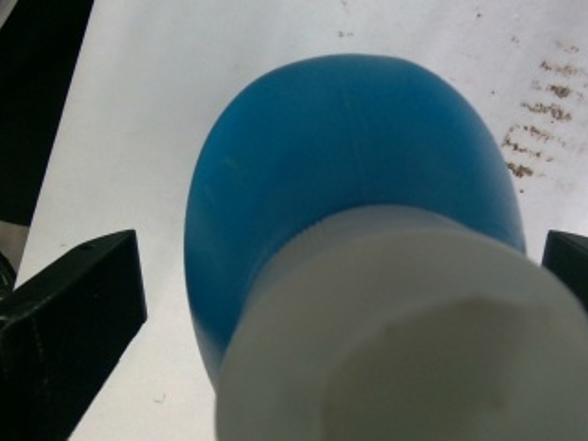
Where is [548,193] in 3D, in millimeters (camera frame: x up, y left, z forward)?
(15, -141, 218)

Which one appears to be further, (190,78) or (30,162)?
(30,162)

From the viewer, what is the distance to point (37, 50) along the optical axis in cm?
29.6

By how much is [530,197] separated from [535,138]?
0.105 ft

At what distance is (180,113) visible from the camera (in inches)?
8.23

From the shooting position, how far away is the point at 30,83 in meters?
0.300

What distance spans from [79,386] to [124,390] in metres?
0.195

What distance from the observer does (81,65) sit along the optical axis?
0.670 ft

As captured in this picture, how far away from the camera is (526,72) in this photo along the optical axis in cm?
20.4

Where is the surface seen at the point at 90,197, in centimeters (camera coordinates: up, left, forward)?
(1.3, 11.0, 21.8)

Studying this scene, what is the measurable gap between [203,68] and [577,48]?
0.193 meters

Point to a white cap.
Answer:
[353, 239]

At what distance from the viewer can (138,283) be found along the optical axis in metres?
0.092

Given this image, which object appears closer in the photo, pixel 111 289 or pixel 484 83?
pixel 111 289

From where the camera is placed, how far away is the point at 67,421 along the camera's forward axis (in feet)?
0.224

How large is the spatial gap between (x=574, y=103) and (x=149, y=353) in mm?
274

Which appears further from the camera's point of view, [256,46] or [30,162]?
[30,162]

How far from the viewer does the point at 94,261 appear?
77mm
